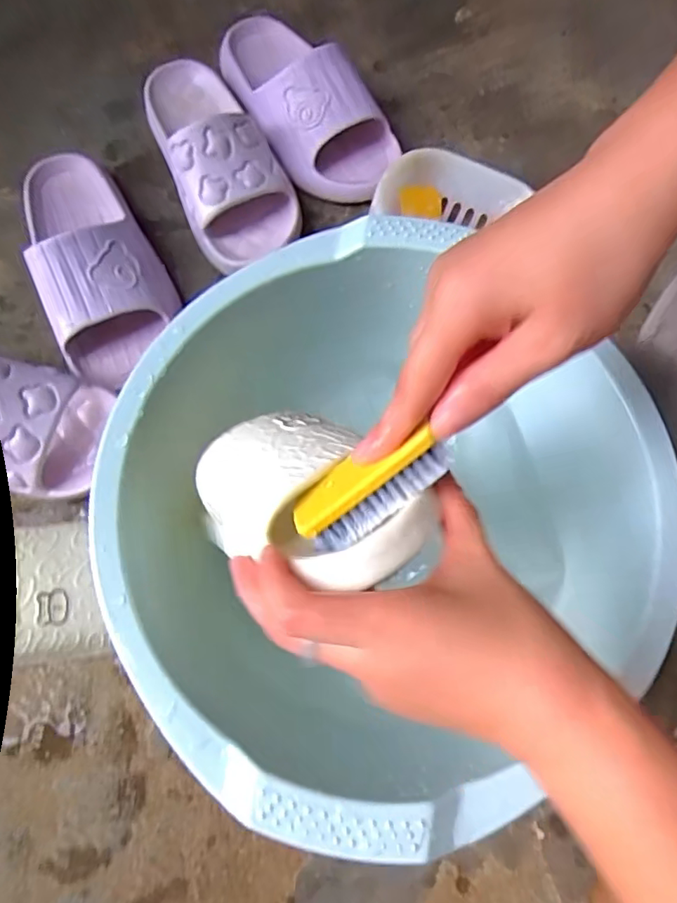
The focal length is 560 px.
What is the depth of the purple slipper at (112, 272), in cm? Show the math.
Edges: (33, 165), (129, 376)
Real size across the view: about 20.9 cm
Size in the image = sqrt((129 - 33)^2 + (376 - 165)^2) = 232 px
Distance = focal length * real size / size in the image = 560 * 20.9 / 232 = 50.4 cm
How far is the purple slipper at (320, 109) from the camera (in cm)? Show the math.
Edges: (250, 16), (371, 198)
Real size across the view: about 22.2 cm
Size in the image = sqrt((371 - 250)^2 + (198 - 16)^2) = 219 px
Distance = focal length * real size / size in the image = 560 * 22.2 / 219 = 56.8 cm
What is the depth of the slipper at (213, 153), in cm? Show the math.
Edges: (169, 62), (266, 255)
Real size across the view: about 20.8 cm
Size in the image = sqrt((266 - 169)^2 + (255 - 62)^2) = 216 px
Distance = focal length * real size / size in the image = 560 * 20.8 / 216 = 53.9 cm
